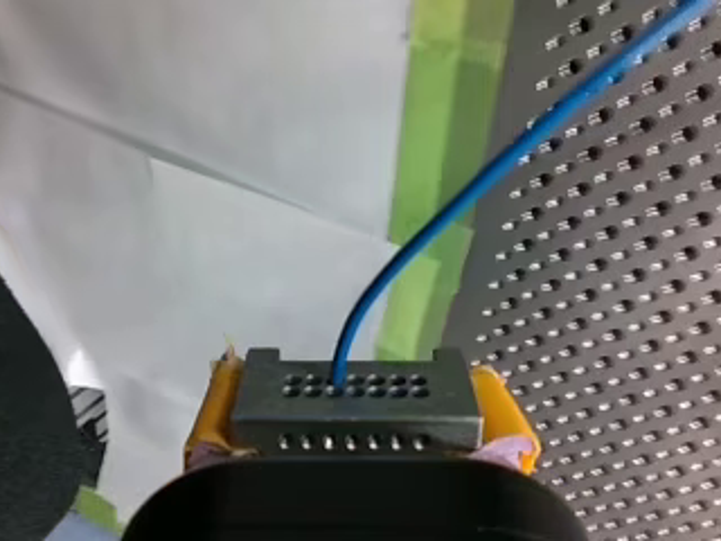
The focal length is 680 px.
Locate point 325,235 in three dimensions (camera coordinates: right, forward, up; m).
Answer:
(-0.023, 0.446, 0.023)

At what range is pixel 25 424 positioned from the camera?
619mm

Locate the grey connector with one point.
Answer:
(357, 400)

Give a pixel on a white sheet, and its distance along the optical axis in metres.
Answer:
[203, 226], 0.489 metres

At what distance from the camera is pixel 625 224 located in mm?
364

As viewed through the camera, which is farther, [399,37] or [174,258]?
[174,258]

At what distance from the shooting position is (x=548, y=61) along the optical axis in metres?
0.344

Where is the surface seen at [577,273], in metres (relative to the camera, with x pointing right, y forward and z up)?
(0.123, 0.389, -0.002)

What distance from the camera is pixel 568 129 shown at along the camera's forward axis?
35.5cm

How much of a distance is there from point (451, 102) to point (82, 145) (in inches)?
11.35

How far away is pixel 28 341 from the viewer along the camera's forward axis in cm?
62.5

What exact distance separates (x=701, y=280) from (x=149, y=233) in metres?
0.376

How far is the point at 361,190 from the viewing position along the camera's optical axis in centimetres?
41.9

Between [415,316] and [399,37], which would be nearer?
[399,37]

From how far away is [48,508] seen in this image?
2.221ft

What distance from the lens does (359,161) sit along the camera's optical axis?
0.411 metres

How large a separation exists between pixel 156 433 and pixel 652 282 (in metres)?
0.474

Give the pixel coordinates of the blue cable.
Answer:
(463, 197)

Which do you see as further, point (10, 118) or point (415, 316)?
point (10, 118)

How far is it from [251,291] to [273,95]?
5.99 inches
